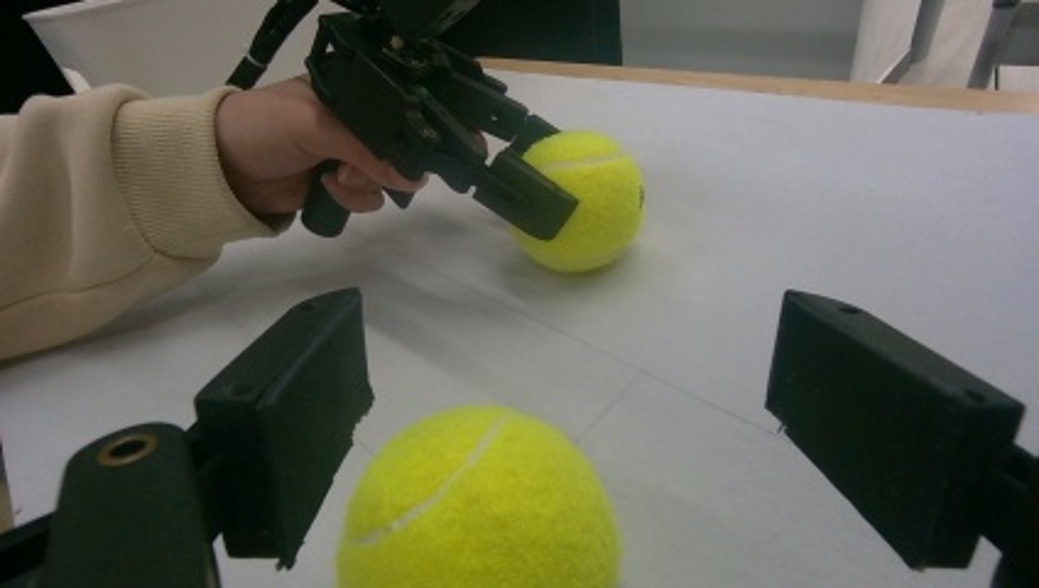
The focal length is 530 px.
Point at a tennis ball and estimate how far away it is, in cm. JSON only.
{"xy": [479, 510], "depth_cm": 10.5}
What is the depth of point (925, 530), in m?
0.072
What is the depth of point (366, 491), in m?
0.121
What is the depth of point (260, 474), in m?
0.066
